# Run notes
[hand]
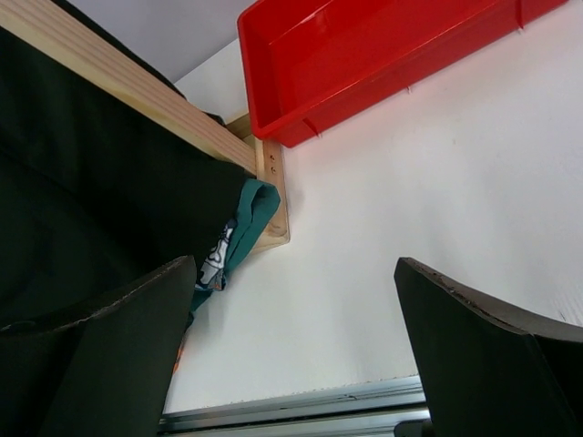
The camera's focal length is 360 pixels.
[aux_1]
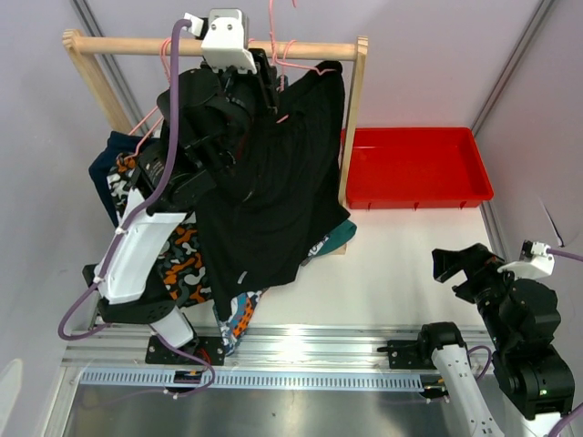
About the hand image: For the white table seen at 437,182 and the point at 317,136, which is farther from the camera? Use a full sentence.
Seen from the camera, of the white table seen at 437,182 and the point at 317,136 the further one is the point at 317,136.

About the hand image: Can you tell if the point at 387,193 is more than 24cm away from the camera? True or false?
true

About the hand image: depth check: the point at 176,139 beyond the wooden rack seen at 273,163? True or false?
false

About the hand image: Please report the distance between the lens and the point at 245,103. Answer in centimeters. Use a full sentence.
Seen from the camera, the point at 245,103 lies at a depth of 68.2cm.

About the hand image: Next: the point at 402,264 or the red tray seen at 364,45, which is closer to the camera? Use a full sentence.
The nearer to the camera, of the point at 402,264 and the red tray seen at 364,45, is the point at 402,264.

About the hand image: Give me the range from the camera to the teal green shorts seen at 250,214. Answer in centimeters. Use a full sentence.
From where the picture was taken, the teal green shorts seen at 250,214 is about 48.6cm away.

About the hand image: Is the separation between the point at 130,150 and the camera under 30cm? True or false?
false

